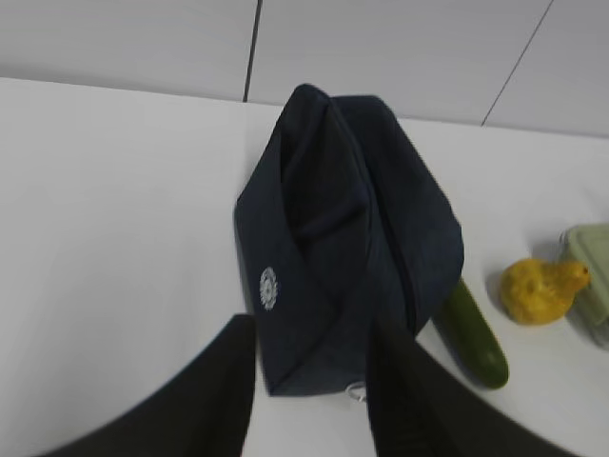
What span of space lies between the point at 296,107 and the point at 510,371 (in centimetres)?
30.6

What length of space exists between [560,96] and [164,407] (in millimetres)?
756

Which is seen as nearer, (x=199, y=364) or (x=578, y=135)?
(x=199, y=364)

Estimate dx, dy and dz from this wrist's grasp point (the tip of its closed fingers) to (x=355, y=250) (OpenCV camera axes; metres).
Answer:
(0.029, -0.012, 0.169)

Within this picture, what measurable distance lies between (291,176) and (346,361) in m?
0.143

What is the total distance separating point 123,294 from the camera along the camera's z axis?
1.252 ft

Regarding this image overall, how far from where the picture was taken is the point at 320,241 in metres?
0.320

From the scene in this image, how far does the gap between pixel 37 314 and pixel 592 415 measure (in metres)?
0.477

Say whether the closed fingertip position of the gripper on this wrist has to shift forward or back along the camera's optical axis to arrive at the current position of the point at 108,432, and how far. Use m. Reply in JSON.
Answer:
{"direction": "back", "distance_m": 0.054}

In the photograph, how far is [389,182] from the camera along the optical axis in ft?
1.022

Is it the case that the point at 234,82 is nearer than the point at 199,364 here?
No

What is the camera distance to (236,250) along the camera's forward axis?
439mm

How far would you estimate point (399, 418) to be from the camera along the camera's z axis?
0.293 feet

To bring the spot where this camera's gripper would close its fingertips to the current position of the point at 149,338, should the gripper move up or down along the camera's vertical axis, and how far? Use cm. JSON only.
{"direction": "down", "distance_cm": 6.2}

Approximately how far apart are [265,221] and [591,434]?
13.39 inches

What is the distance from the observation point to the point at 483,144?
0.674 meters

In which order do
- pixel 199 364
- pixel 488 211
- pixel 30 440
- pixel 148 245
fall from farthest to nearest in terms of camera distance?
pixel 488 211, pixel 148 245, pixel 30 440, pixel 199 364

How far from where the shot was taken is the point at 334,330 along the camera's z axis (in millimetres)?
298

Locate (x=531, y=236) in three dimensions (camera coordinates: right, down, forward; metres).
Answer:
(0.272, 0.029, 0.565)

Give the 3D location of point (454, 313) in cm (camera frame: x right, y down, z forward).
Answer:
(13.4, 9.0, 42.0)

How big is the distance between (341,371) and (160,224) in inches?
8.69

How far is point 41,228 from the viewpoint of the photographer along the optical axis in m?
0.403

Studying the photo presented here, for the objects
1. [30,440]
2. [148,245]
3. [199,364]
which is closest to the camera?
[199,364]

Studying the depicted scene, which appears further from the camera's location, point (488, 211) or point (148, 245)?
point (488, 211)

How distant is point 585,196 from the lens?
2.141 feet

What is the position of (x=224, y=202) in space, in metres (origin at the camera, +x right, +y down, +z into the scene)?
(-0.082, -0.011, 0.475)

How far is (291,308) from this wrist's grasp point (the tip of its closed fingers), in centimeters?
21.8
